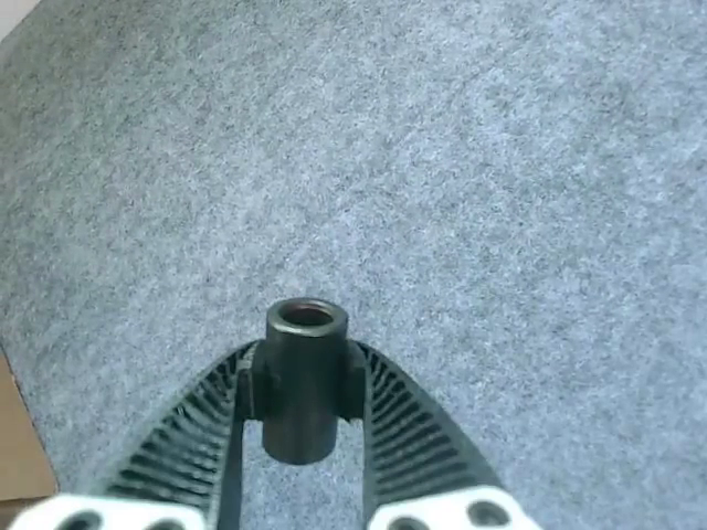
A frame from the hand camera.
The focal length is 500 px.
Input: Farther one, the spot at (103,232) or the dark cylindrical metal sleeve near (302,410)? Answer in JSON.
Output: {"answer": "spot at (103,232)"}
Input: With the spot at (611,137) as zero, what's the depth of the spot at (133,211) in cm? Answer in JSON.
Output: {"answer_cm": 7.1}
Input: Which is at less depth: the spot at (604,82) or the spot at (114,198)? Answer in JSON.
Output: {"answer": "spot at (604,82)"}
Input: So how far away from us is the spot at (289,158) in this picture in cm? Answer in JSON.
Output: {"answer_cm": 22.9}
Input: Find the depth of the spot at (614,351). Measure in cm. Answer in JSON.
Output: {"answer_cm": 15.9}
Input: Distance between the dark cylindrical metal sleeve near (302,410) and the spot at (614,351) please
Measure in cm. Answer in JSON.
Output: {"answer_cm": 10.4}
